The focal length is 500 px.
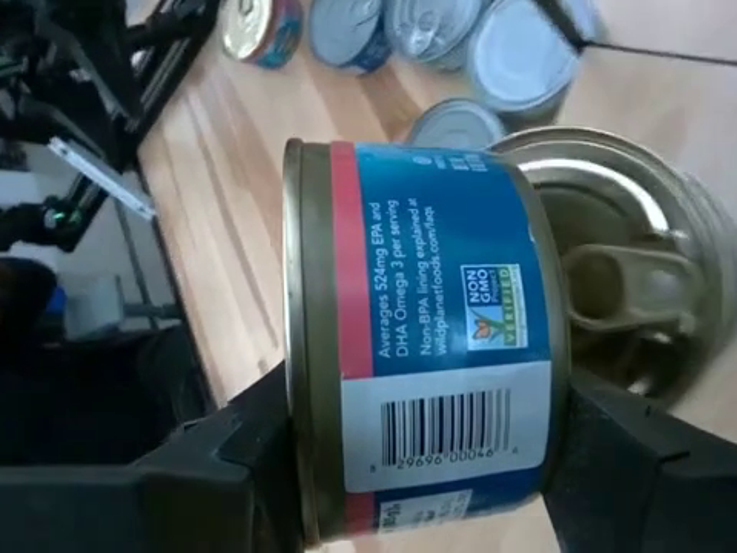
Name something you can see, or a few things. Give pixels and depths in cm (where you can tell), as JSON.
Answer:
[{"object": "blue-labelled tin", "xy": [413, 332], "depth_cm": 7.5}, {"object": "top lid", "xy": [631, 269]}]

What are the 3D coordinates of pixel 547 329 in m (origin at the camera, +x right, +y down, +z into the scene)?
(0.029, 0.009, 0.080)

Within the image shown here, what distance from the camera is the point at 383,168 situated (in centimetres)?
8.8

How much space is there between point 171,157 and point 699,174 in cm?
60.5

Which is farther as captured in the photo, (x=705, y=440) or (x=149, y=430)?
(x=149, y=430)

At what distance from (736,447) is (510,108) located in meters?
0.299

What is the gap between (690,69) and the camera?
0.251 m

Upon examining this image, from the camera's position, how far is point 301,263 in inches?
3.05

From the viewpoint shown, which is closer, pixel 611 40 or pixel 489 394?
pixel 489 394

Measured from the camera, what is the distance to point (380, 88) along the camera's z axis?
0.439 metres

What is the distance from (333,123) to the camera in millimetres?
474

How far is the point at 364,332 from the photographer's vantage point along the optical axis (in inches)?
2.94

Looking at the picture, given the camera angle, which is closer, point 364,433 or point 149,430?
point 364,433

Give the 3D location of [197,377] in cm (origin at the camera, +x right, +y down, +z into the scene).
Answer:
(-21.2, 12.5, 62.0)

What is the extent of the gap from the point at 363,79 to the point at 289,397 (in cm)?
42.4

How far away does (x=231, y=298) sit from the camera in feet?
1.891

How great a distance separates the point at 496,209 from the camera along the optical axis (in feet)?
0.279

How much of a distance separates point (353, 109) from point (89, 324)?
57.6 centimetres
